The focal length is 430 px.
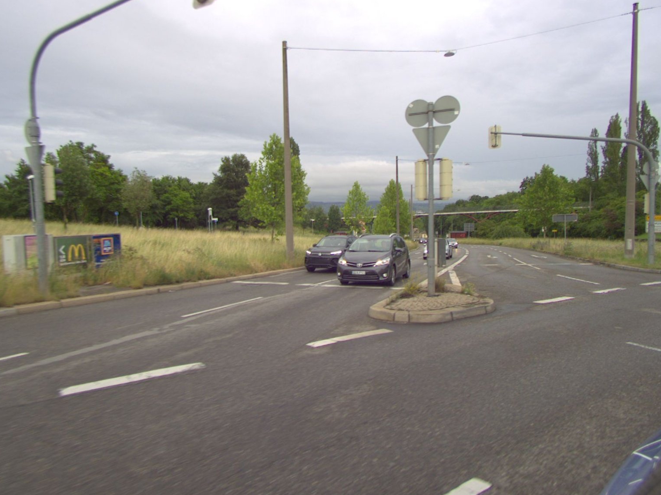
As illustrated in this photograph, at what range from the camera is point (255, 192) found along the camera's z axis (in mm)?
28600

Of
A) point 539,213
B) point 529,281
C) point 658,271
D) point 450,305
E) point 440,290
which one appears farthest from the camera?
point 539,213

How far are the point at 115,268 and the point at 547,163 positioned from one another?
60.3 m

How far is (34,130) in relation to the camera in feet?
30.9

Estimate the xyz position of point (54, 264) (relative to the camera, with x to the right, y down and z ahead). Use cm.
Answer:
(-793, 46, 1189)

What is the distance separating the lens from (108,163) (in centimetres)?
5841

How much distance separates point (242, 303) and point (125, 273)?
4.53 m

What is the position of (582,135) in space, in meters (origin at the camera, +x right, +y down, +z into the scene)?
(10.76, -4.64, 19.31)

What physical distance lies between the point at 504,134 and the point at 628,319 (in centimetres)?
1366

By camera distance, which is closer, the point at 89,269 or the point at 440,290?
the point at 440,290

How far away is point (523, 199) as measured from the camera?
6210 cm

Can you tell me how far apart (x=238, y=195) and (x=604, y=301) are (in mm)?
71342

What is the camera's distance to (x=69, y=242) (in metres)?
12.5

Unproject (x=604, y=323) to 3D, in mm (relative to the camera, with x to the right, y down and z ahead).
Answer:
(4647, 1234, 7744)

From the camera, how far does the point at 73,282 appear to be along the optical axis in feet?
38.0

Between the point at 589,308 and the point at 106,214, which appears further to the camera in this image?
the point at 106,214

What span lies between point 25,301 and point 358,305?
710 centimetres

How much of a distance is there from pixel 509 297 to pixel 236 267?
9.85 m

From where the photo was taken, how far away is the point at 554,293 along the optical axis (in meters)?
11.4

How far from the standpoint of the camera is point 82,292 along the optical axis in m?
10.4

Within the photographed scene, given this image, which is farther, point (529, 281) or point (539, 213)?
point (539, 213)

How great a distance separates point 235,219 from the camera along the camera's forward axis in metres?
77.8

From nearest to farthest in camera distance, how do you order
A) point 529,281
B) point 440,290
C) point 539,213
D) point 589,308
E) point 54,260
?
point 589,308
point 440,290
point 54,260
point 529,281
point 539,213
